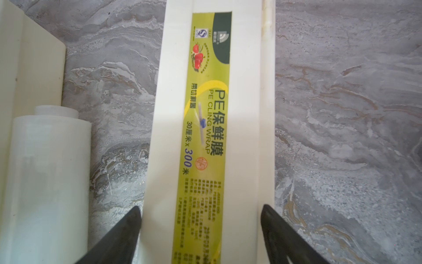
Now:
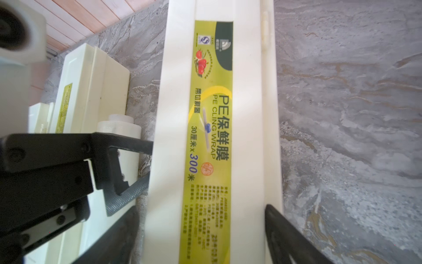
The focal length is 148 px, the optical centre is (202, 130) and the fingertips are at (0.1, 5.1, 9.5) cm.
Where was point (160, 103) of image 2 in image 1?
[157, 99]
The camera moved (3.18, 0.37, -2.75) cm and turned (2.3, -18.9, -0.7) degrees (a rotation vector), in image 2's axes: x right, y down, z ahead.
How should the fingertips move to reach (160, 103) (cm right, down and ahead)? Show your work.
In image 1: (157, 99)
Lens distortion: small
Corrected for the turn = (157, 99) rotated by (-2.3, 18.9, 0.7) degrees = (208, 106)
Shift in x = 208 − 160 = 48 px
Pixels from centre = 208 − 202 = 6 px
Depth = (focal length × move right − pixels from centre × move ahead) / shift = (148 × 3.18 − 6 × (-2.75)) / 48 = (470.64 − (-16.5)) / 48 = 487.14 / 48 = 10.1 cm
Right of the camera ≈ -2.9 cm
Down from the camera ≈ -1.7 cm
Offset = (right, down, depth) − fingertips = (-2.9, -1.7, 10.1) − (0.1, 5.1, 9.5) = (-3.0, -6.8, 0.6) cm
Is that point where the fingertips would close? no
